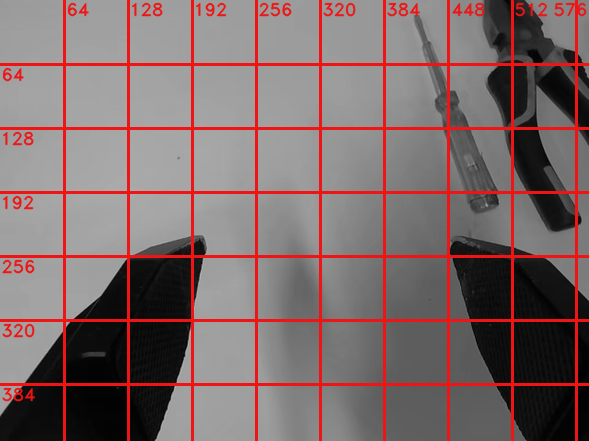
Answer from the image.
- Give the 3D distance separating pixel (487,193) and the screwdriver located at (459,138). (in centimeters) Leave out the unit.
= 3.4
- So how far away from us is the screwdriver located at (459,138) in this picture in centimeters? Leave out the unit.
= 19.1
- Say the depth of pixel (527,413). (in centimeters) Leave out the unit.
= 6.8
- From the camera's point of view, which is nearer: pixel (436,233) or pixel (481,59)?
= pixel (436,233)
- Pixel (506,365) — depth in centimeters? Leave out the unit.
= 7.5
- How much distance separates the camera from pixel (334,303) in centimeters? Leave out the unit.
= 17.0
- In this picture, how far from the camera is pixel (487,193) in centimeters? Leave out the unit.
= 17.9
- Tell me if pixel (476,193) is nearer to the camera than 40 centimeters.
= Yes
